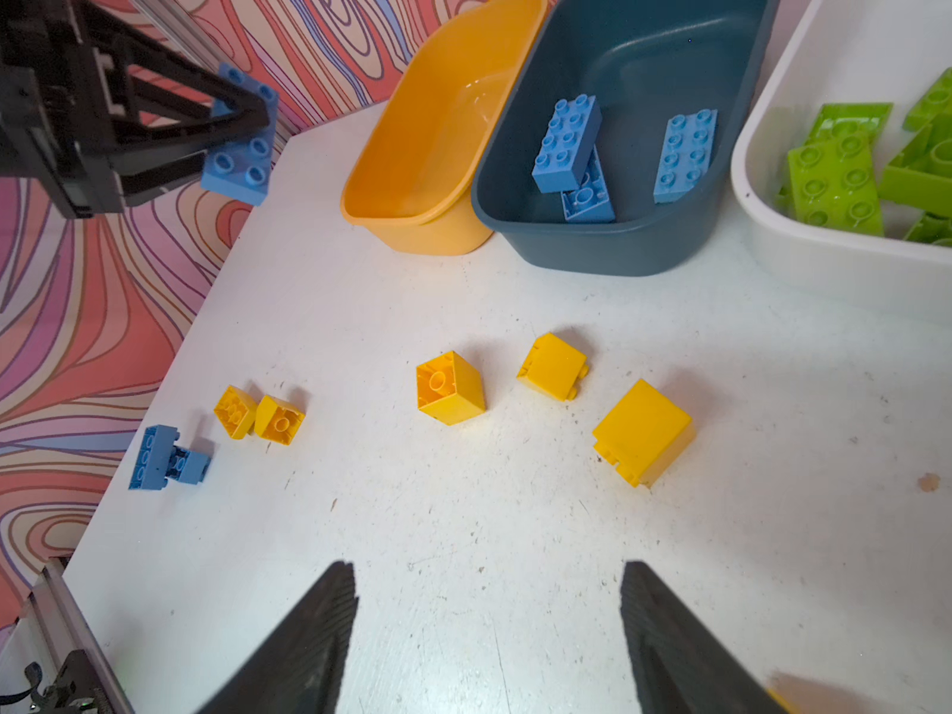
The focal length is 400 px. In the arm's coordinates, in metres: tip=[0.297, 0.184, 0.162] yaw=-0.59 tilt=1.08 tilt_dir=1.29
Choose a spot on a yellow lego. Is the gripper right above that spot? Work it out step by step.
Yellow lego: pixel (645, 432)
Where the gripper would land: (619, 594)
Gap right in the picture ≈ 0.032 m
Gap up in the picture ≈ 0.065 m
Picture right, in the arm's axes = (cos(yaw), sin(yaw)) = (cos(-0.59), sin(-0.59)) = (0.831, -0.556)
Picture up, in the arm's axes = (-sin(yaw), cos(yaw)) = (0.556, 0.831)
Move = gap right × picture right + gap up × picture up = 0.032 × (0.831, -0.556) + 0.065 × (0.556, 0.831) = (0.063, 0.036) m
New position = tip + move = (0.297, 0.184) + (0.063, 0.036) = (0.360, 0.220) m
Length of the move = √(0.063² + 0.036²) = 0.073 m
Lined up (within 0.02 m)? 0.073 ≥ 0.02, so no
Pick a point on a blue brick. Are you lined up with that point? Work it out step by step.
Blue brick: pixel (573, 125)
Where the gripper would land: (619, 594)
Gap right in the picture ≈ 0.031 m (measured parallel to the ground, though from here the point appears left of the landing spot)
Gap up in the picture ≈ 0.275 m
Picture right, in the arm's axes = (cos(yaw), sin(yaw)) = (cos(-0.59), sin(-0.59)) = (0.831, -0.556)
Picture up, in the arm's axes = (-sin(yaw), cos(yaw)) = (0.556, 0.831)
Move = gap right × picture right + gap up × picture up = 0.031 × (0.831, -0.556) + 0.275 × (0.556, 0.831) = (0.179, 0.211) m
New position = tip + move = (0.297, 0.184) + (0.179, 0.211) = (0.476, 0.395) m
Length of the move = √(0.179² + 0.211²) = 0.277 m
Lined up (within 0.02 m)? 0.277 ≥ 0.02, so no
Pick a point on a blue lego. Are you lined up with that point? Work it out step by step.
Blue lego: pixel (685, 159)
Where the gripper would land: (619, 594)
Gap right in the picture ≈ 0.094 m
Gap up in the picture ≈ 0.241 m
Picture right, in the arm's axes = (cos(yaw), sin(yaw)) = (cos(-0.59), sin(-0.59)) = (0.831, -0.556)
Picture up, in the arm's axes = (-sin(yaw), cos(yaw)) = (0.556, 0.831)
Move = gap right × picture right + gap up × picture up = 0.094 × (0.831, -0.556) + 0.241 × (0.556, 0.831) = (0.212, 0.148) m
New position = tip + move = (0.297, 0.184) + (0.212, 0.148) = (0.509, 0.332) m
Length of the move = √(0.212² + 0.148²) = 0.259 m
Lined up (within 0.02 m)? 0.259 ≥ 0.02, so no
